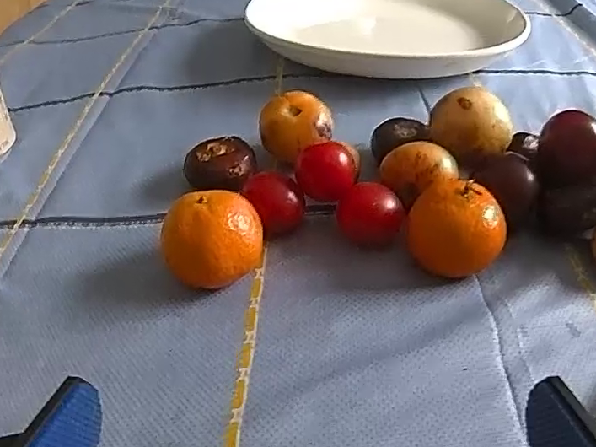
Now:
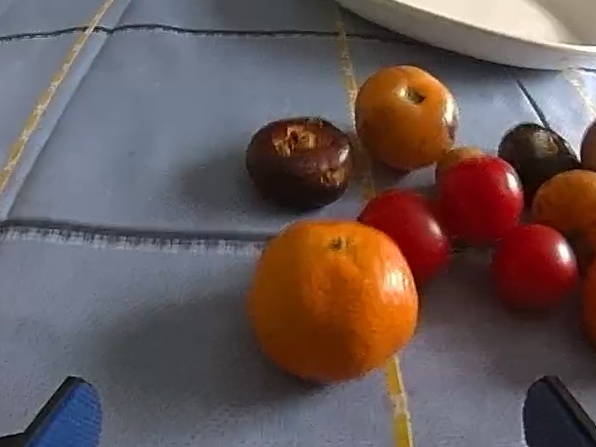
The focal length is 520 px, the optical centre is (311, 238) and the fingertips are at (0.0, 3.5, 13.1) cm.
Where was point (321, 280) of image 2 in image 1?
[188, 220]
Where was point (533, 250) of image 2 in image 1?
[360, 200]
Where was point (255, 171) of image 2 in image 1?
[188, 174]
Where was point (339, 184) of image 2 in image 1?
[240, 175]
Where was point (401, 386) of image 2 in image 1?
[260, 293]
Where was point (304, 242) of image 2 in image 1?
[186, 200]
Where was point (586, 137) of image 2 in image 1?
[428, 118]
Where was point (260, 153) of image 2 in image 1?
[191, 162]
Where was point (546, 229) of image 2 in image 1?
[375, 185]
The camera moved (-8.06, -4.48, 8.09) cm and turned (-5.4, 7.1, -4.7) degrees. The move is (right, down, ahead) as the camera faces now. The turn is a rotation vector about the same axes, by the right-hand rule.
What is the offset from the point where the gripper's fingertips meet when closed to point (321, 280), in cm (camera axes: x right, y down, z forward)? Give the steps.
Match in image 1: (188, 220)
Lens distortion: small
Corrected for the turn = (188, 220) rotated by (5.4, -7.1, 4.7) degrees = (120, 156)
Parallax in x = 120 - 321 = -201 px
Pixels from centre = 120 - 311 = -191 px
Depth = (focal length * move right - pixels from centre * move ahead) / parallax = (520 * (-8.06) - (-191) * 8.09) / (-201) = (-4191.2 - (-1545.19)) / (-201) = -2646.01 / (-201) = 13.2 cm
Right of the camera = (x - centre x) * depth / focal length = (321 - 311) * 13.2 / 520 = 0.3 cm
Down from the camera = (y - centre y) * depth / focal length = (280 - 238) * 13.2 / 520 = 1.1 cm
Offset = (right, down, depth) - fingertips = (0.3, 1.1, 13.2) - (0.0, 3.5, 13.1) = (0.3, -2.4, 0.1) cm
Would closing now pinch that exact spot? no
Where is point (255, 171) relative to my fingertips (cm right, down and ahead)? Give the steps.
Match in image 1: (188, 174)
Lens distortion: small
Corrected for the turn = (188, 174) rotated by (5.4, -7.1, 4.7) degrees = (123, 107)
Parallax in x = 123 - 255 = -132 px
Pixels from centre = 123 - 311 = -188 px
Depth = (focal length * move right - pixels from centre * move ahead) / parallax = (520 * (-8.06) - (-188) * 8.09) / (-132) = (-4191.2 - (-1520.92)) / (-132) = -2670.28 / (-132) = 20.2 cm
Right of the camera = (x - centre x) * depth / focal length = (255 - 311) * 20.2 / 520 = -2.2 cm
Down from the camera = (y - centre y) * depth / focal length = (171 - 238) * 20.2 / 520 = -2.6 cm
Offset = (right, down, depth) - fingertips = (-2.2, -2.6, 20.2) - (0.0, 3.5, 13.1) = (-2.2, -6.1, 7.1) cm
Would closing now pinch that exact spot? no
